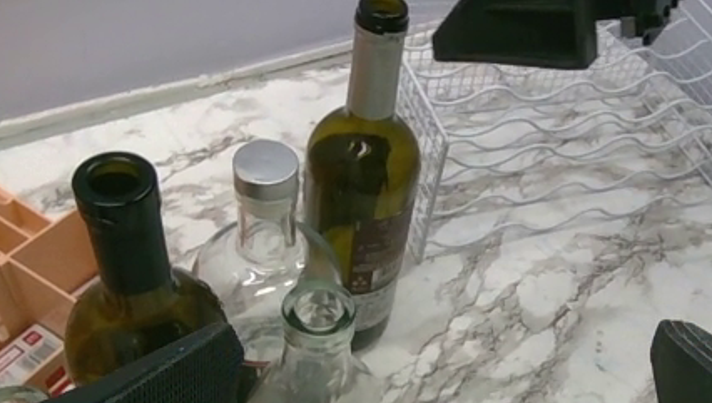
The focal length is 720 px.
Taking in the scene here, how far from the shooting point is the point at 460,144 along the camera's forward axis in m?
0.768

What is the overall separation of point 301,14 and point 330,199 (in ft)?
1.369

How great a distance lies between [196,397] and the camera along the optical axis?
5.16 inches

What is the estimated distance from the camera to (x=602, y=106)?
84.2 centimetres

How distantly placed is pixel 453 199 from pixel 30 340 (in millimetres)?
374

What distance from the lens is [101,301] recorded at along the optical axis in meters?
0.336

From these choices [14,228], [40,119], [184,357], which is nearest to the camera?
[184,357]

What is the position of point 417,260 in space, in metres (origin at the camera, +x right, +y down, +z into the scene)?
(0.057, 0.053, 0.651)

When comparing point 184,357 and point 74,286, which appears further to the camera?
point 74,286

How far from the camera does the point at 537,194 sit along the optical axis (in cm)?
72.4

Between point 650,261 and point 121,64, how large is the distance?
1.812ft

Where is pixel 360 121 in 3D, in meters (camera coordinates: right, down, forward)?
(0.005, -0.047, 0.442)

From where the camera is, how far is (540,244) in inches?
26.66

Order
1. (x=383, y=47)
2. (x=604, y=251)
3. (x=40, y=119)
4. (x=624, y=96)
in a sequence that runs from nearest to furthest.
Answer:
(x=383, y=47)
(x=604, y=251)
(x=40, y=119)
(x=624, y=96)

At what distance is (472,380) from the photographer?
0.569 metres

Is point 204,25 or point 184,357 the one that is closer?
point 184,357

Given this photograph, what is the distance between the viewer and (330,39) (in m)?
0.873

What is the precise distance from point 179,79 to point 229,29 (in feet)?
0.242

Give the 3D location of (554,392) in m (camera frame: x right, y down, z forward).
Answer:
(0.161, 0.155, 0.565)

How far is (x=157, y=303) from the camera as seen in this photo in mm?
331

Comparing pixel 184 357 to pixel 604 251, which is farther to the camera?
pixel 604 251

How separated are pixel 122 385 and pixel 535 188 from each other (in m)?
0.661

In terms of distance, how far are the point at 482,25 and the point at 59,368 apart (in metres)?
0.331
